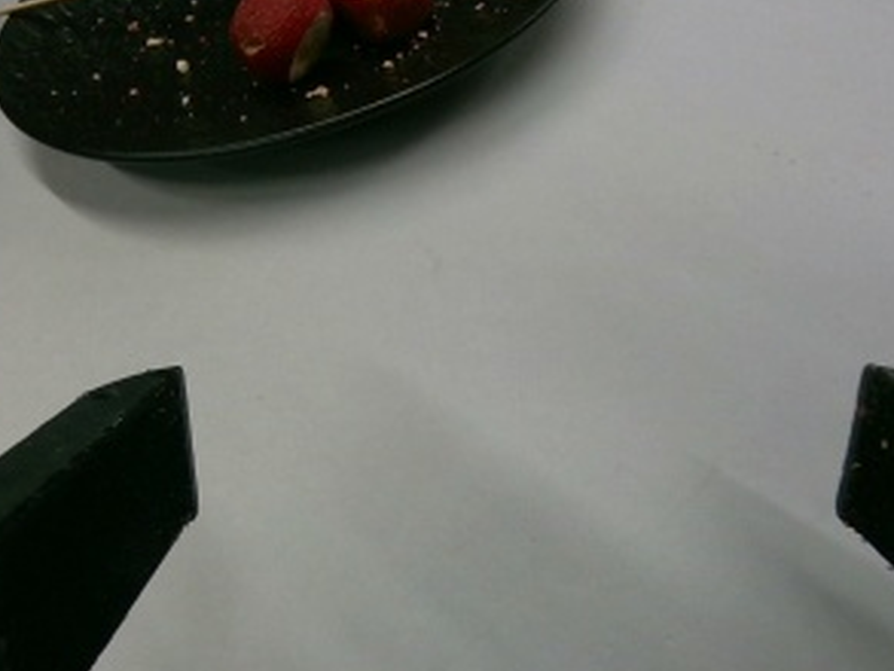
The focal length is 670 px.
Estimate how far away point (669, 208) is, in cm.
16.1
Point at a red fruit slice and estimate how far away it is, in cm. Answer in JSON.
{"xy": [282, 22], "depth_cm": 18.2}
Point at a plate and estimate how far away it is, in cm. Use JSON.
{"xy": [123, 86], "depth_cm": 21.5}
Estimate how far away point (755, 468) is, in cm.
12.0
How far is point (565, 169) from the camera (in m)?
0.175
